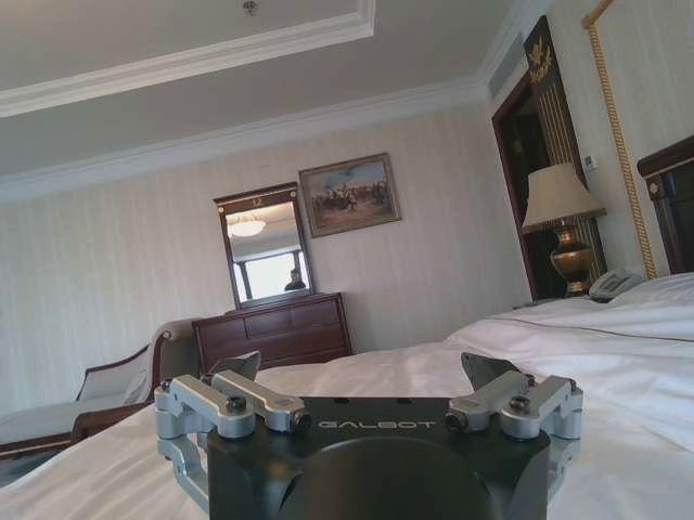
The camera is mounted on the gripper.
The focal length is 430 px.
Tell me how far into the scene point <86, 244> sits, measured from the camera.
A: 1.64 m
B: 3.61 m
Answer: B: 3.61 m
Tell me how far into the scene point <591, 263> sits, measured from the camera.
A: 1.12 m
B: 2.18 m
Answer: B: 2.18 m
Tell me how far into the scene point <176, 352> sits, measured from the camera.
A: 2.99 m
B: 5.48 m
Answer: A: 2.99 m
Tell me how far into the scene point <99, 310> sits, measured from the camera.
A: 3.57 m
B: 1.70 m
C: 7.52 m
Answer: A: 3.57 m
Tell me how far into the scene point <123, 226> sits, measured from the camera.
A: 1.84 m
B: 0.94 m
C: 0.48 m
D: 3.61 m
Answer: D: 3.61 m
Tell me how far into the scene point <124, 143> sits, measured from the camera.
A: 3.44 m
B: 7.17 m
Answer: A: 3.44 m
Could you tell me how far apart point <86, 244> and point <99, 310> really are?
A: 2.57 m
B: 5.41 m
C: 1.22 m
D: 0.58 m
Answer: D: 0.58 m
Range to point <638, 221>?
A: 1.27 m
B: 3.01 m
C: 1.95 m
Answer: C: 1.95 m
